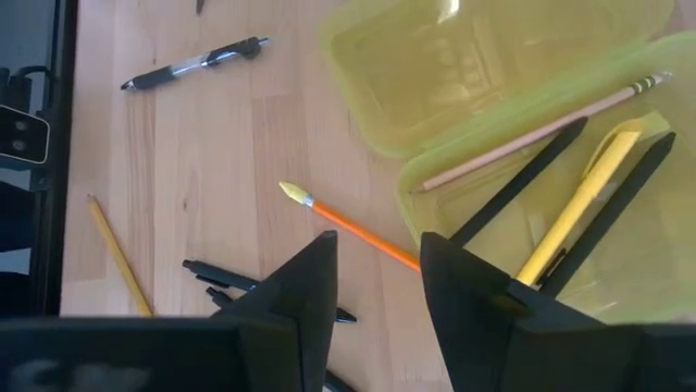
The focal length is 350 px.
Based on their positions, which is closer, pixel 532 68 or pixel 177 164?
pixel 532 68

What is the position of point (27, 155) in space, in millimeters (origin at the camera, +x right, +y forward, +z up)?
(-274, 295, 35)

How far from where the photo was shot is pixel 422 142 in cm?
26.3

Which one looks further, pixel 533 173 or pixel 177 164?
pixel 177 164

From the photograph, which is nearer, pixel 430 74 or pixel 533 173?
pixel 533 173

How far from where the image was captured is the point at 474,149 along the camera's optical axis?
0.25 meters

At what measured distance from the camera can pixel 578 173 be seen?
0.778 feet

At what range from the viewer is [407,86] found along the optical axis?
0.27 metres

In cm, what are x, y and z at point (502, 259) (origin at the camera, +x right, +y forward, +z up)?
(10.5, 23.6, -4.3)

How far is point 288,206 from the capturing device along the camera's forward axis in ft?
0.89

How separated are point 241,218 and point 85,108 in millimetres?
200

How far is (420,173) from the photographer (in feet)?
0.84

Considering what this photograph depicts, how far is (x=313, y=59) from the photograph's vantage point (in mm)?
293

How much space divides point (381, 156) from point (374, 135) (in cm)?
1.8

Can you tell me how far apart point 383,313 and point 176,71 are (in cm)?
27.3

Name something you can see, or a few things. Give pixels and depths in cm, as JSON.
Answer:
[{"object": "orange pencil", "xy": [357, 231], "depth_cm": 25.4}, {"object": "wooden pencil", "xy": [545, 129], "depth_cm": 24.3}, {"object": "yellow pen", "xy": [576, 207], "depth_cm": 22.5}, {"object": "box", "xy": [468, 65], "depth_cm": 26.7}]

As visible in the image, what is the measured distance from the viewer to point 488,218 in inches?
9.32

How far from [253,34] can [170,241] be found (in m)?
0.19
